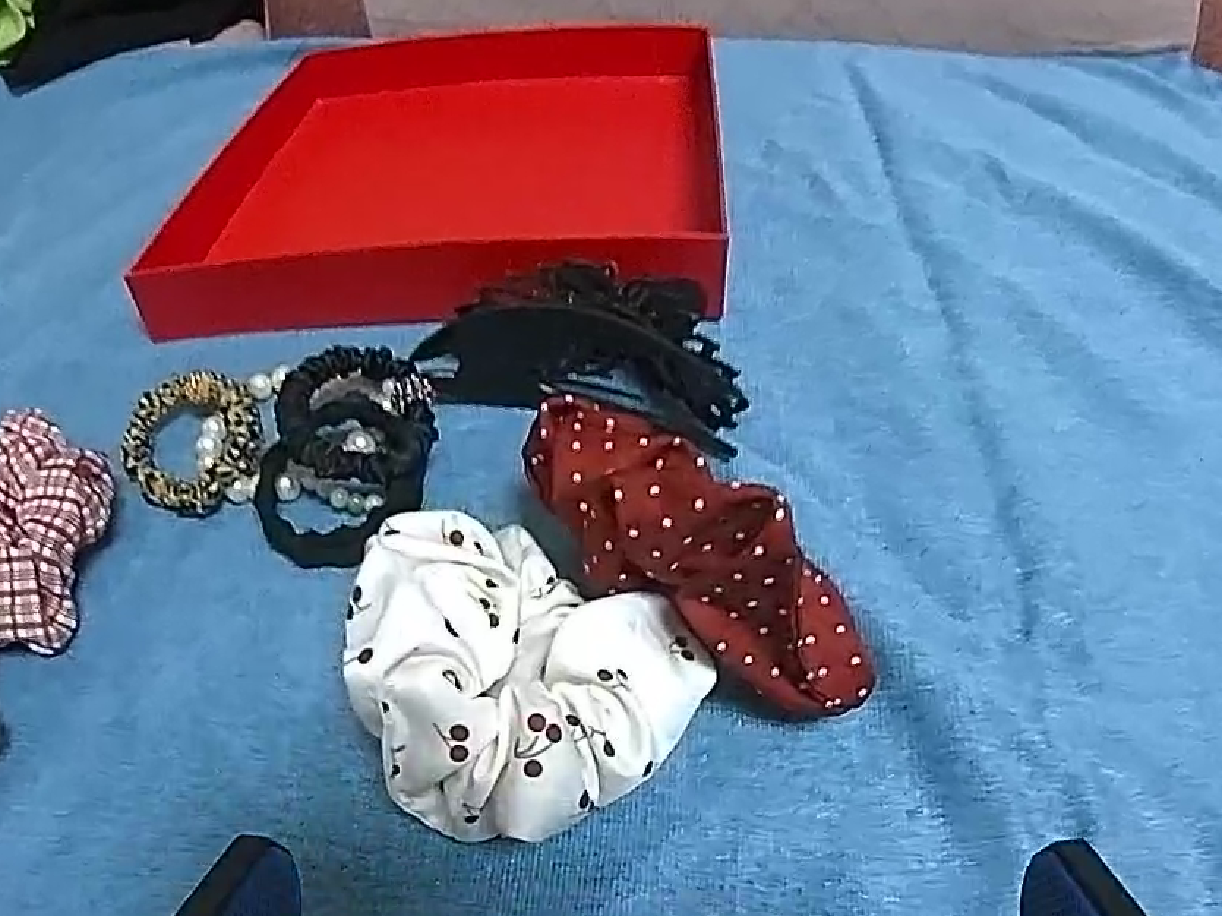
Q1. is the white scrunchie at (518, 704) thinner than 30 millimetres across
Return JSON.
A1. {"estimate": false}

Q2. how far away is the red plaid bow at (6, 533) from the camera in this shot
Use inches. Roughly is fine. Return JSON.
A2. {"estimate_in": 9}

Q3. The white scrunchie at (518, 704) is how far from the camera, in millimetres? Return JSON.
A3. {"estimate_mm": 177}

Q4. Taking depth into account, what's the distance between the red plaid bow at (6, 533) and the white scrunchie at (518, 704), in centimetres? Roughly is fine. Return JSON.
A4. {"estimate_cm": 19}

